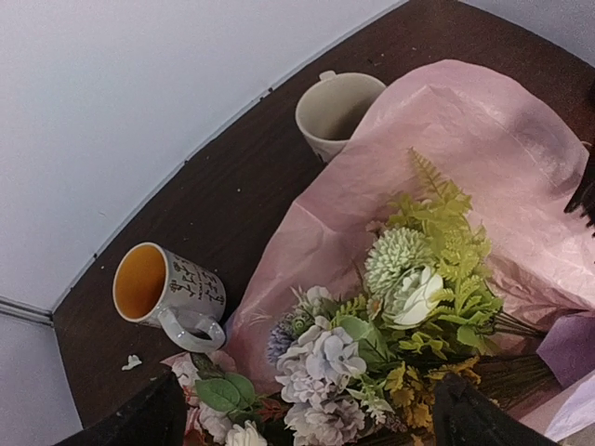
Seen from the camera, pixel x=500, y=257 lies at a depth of twenty-six centimetres.
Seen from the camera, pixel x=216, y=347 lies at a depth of thirty-two centimetres.
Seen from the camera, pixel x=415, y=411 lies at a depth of twenty-two centimetres.
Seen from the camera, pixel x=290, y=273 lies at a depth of thirty-seven centimetres.
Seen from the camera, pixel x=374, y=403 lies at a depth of twenty-one centimetres.
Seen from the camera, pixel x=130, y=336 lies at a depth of forty-two centimetres.
